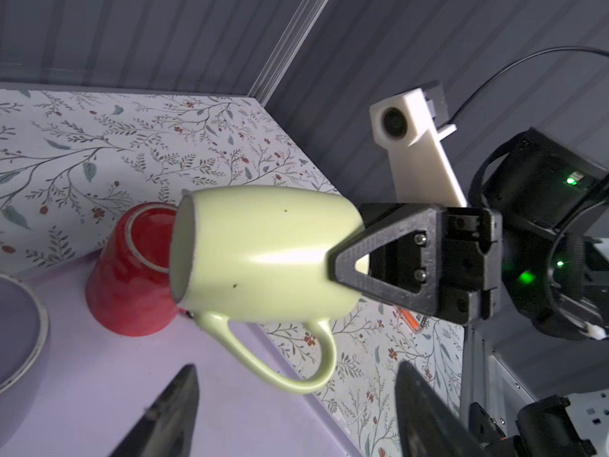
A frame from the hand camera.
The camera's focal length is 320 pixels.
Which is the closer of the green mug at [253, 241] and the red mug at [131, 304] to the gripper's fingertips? the green mug
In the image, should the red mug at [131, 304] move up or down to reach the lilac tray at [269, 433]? down
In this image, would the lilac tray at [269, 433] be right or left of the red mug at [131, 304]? right
